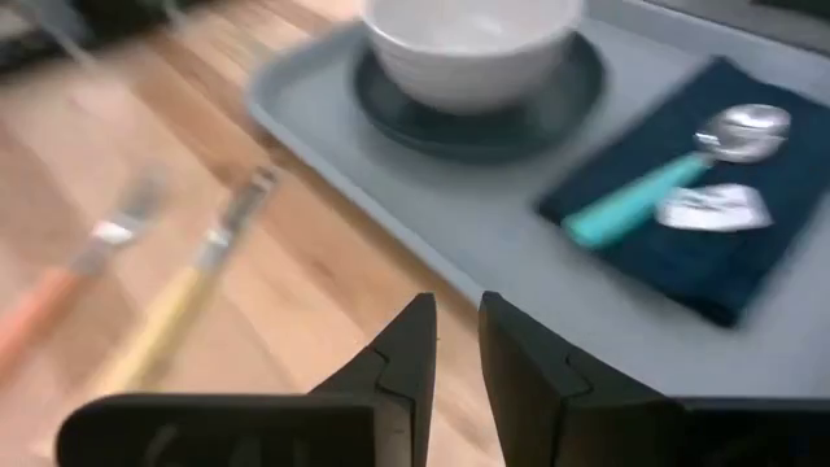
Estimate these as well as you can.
Question: To close the horizontal gap between the orange handle seen at (35, 311) and the gripper by moving only the gripper, should it be shifted right or left?
Answer: left

Question: From the camera's view, the orange handle seen at (35, 311) is not on which side of the white tag seen at (721, 208): right or left?
Answer: right

Question: From the camera's view, which side of the gripper is the turquoise handle seen at (612, 215) not on, right or left?
Answer: left

